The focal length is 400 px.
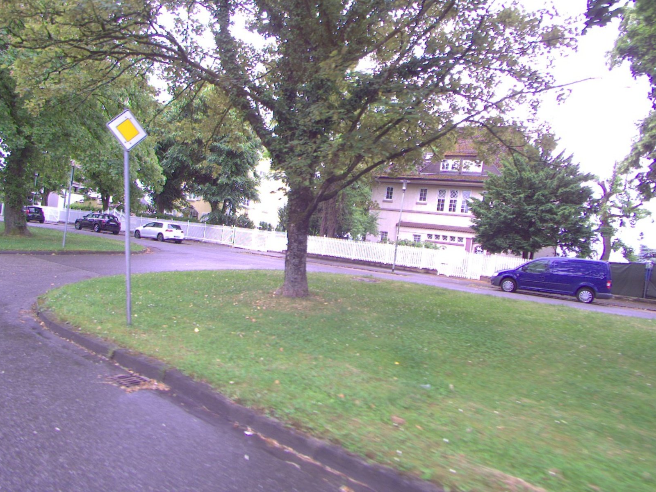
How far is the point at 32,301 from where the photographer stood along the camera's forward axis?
24.3 feet

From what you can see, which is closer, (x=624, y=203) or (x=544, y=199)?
(x=544, y=199)

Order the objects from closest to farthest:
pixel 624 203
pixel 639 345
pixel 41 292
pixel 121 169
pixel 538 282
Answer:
pixel 639 345
pixel 41 292
pixel 121 169
pixel 538 282
pixel 624 203

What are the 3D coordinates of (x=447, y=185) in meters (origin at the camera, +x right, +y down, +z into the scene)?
(9.37, -4.57, 31.58)

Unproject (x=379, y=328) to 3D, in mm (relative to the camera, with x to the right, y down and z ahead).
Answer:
(930, 1420, 7165)

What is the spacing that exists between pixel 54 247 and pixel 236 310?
11499 mm

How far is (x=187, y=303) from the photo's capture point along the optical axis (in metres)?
7.76

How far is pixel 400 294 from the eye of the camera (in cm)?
1164

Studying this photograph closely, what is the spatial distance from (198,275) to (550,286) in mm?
14392

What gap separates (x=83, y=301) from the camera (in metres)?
7.02

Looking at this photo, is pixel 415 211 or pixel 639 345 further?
pixel 415 211

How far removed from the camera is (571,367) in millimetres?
5827

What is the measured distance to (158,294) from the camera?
8492 millimetres

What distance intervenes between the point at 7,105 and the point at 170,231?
1441 centimetres

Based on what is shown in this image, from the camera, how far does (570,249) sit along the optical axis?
21.9 m

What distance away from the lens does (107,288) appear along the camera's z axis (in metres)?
8.34

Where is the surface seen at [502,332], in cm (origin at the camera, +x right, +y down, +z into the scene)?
(335, 160, 766)

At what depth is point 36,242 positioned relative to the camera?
16.4 m

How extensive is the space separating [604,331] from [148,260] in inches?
574

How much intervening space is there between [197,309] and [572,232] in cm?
2049

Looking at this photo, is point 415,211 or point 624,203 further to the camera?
point 624,203

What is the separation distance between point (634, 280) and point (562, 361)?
17.9 meters

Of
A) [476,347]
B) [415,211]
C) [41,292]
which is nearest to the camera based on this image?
[476,347]
